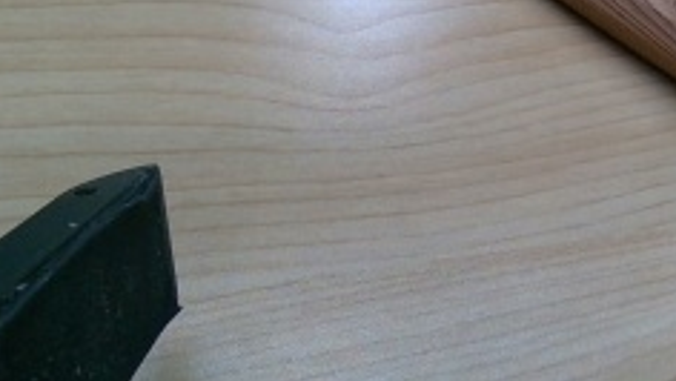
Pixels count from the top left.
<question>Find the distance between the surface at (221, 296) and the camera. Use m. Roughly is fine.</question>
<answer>about 0.12 m</answer>
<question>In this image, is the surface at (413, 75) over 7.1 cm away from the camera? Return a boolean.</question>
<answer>true</answer>
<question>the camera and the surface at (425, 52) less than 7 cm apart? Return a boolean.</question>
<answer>false</answer>
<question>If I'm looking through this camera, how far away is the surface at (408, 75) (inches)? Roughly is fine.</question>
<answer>about 6 in</answer>
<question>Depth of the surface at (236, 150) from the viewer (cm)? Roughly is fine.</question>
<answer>about 14 cm</answer>
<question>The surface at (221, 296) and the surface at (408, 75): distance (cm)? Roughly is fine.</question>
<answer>about 8 cm</answer>
